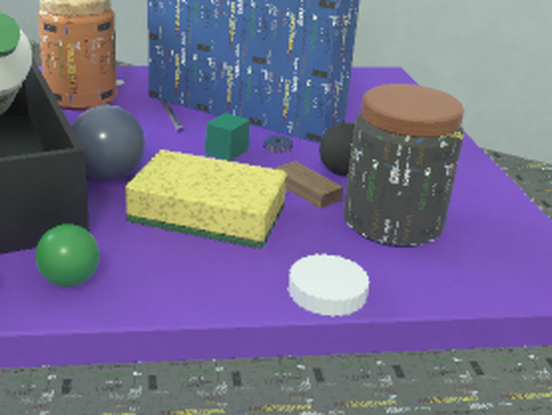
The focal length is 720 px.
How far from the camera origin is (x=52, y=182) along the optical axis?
50.9 cm

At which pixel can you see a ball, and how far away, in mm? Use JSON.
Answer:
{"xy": [110, 142], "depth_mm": 585}

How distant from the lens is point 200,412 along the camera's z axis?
163.4cm

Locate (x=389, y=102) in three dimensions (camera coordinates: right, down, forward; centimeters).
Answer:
(8.3, -7.8, 53.7)

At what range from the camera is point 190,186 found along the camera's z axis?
22.04 inches

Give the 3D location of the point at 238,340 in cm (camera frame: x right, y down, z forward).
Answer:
(-2.6, 8.7, 47.6)

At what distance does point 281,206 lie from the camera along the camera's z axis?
1.967 feet

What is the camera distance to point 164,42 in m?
0.765

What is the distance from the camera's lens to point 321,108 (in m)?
0.709

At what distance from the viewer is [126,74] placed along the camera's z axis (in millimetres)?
868

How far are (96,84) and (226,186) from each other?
0.870 feet

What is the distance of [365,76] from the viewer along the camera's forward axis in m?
0.916
